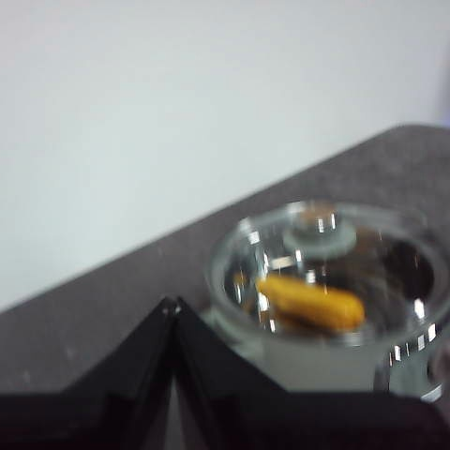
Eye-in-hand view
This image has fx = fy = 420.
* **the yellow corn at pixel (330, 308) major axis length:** 4.8 in
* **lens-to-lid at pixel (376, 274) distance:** 20.4 in
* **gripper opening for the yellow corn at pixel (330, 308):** 1.6 in
